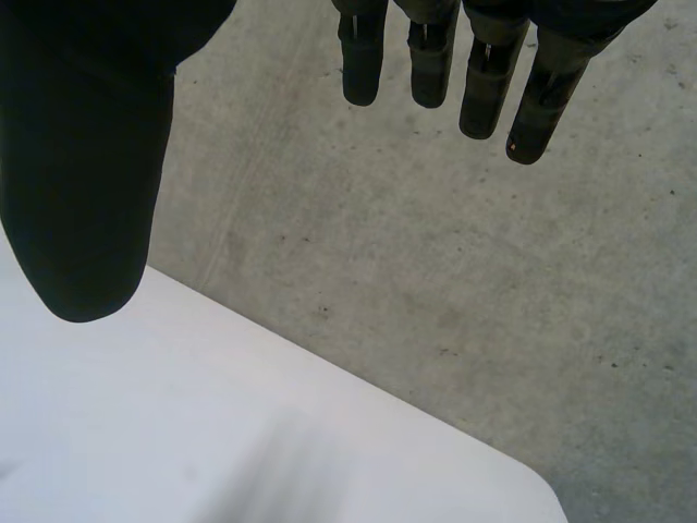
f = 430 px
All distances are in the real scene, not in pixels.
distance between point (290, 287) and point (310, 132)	25.0 centimeters.
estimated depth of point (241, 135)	68.6 centimeters.
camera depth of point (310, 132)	66.6 centimeters.
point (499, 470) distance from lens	63.1 centimeters.
